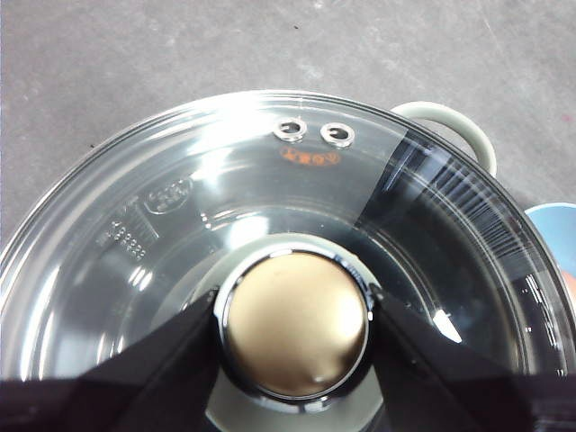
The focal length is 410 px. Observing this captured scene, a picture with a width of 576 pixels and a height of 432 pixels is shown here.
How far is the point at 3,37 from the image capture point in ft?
1.302

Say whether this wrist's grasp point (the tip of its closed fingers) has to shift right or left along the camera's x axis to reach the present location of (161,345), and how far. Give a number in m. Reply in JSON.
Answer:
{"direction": "left", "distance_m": 0.030}

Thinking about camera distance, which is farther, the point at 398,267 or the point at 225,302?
the point at 398,267

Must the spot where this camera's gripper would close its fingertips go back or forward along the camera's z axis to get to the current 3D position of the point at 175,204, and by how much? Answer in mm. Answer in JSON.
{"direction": "forward", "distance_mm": 73}

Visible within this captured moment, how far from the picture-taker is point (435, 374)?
7.9 centimetres

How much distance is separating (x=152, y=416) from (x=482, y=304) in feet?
0.550

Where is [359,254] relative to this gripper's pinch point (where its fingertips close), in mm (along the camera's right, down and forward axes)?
(35, -6, 89)

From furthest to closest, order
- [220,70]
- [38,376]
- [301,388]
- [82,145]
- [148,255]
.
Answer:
[220,70] > [82,145] > [148,255] > [38,376] > [301,388]

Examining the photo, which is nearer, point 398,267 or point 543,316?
point 543,316

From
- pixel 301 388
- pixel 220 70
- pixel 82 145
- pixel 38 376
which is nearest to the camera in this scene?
pixel 301 388

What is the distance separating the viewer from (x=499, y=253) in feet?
0.623

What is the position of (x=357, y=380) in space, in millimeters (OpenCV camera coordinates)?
(16, 41, 102)

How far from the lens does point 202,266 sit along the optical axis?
21.1 centimetres

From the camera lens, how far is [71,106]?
14.25 inches

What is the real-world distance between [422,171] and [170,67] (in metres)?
0.278

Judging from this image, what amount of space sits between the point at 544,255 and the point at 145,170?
0.185 meters

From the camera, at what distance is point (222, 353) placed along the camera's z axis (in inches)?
4.03

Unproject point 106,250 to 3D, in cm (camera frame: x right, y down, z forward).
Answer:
(-9.0, 1.6, 19.6)

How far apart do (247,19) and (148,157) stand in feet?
0.895

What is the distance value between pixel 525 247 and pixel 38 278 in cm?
21.4

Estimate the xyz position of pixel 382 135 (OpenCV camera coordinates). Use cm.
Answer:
(4.4, -4.1, 20.5)

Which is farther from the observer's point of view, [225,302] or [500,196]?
[500,196]

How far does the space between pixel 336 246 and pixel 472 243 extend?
4.19 inches

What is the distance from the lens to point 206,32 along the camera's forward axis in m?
0.400

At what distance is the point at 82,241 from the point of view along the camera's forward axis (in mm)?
189

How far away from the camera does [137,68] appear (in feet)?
1.243

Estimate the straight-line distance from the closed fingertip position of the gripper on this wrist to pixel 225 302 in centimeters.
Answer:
3.0
